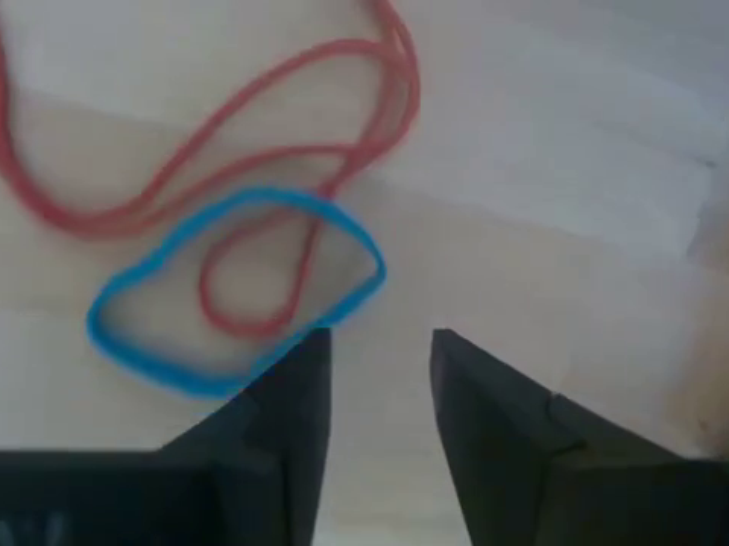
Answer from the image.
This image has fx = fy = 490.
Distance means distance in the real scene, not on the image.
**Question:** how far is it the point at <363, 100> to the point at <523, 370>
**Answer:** About 8.8cm

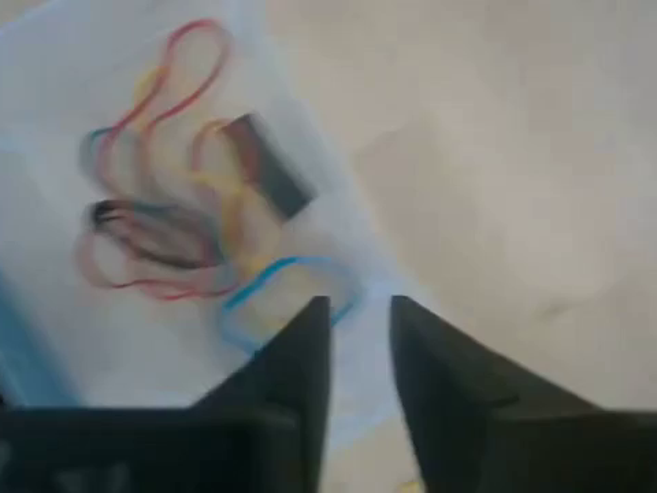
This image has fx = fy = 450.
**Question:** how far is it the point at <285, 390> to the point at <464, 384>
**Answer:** About 2.7cm

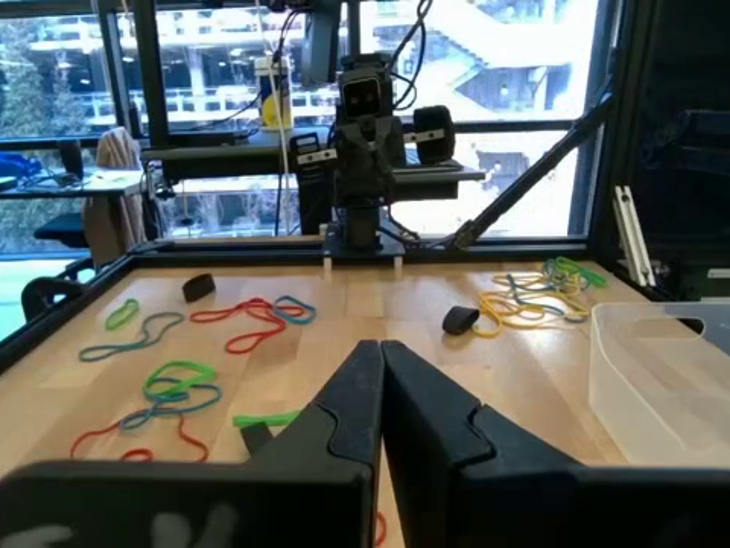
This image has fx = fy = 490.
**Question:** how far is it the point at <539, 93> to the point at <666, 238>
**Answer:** About 181.6cm

